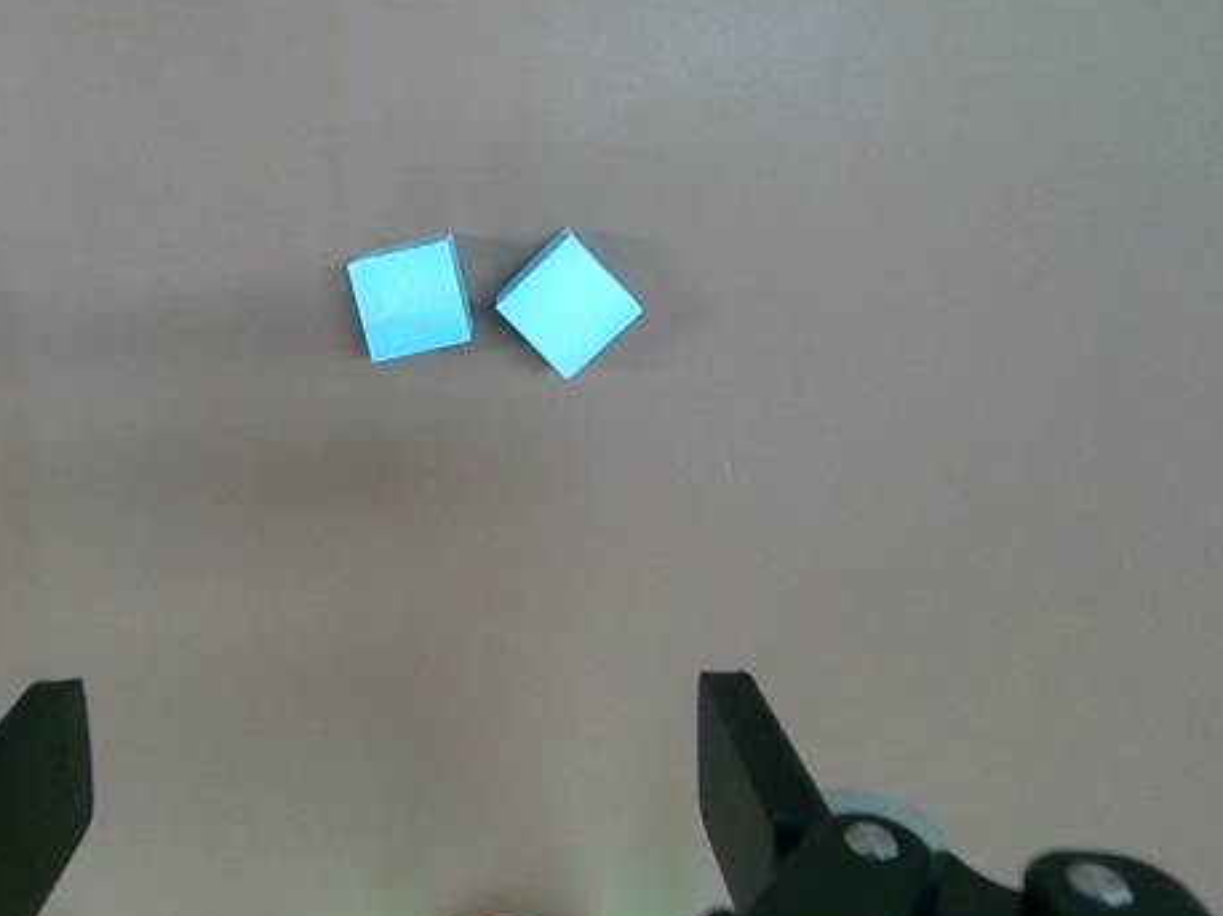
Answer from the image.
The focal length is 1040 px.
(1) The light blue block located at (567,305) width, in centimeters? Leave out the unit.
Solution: 6.5
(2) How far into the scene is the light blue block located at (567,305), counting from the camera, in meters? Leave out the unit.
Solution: 0.597
